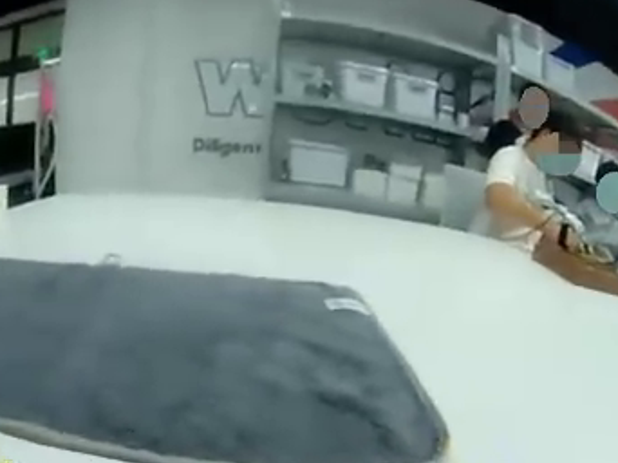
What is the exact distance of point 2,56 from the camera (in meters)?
2.712

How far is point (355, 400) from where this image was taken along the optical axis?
26.8 cm

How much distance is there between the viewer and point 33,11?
8.217 feet

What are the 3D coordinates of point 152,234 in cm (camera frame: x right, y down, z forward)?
(-30.0, 0.0, 69.9)

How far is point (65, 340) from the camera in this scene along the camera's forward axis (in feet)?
0.898

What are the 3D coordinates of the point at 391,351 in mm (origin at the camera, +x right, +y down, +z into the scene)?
(84, 113, 357)

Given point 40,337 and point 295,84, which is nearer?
point 40,337

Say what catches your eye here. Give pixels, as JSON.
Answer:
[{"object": "table", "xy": [570, 395]}]

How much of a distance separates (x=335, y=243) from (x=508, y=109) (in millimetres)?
2177

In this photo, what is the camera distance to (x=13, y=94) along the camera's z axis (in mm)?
2830

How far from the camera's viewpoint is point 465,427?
0.854 feet

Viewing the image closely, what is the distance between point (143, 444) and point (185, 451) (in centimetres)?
2.6

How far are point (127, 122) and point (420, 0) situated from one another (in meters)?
2.550

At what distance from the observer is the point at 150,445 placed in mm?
186

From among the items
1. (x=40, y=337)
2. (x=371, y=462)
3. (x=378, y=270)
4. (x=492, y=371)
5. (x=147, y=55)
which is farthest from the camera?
(x=147, y=55)

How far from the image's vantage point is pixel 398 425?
0.244 meters

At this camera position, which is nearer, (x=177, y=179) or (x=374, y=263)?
(x=374, y=263)

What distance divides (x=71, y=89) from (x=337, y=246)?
9.052 feet
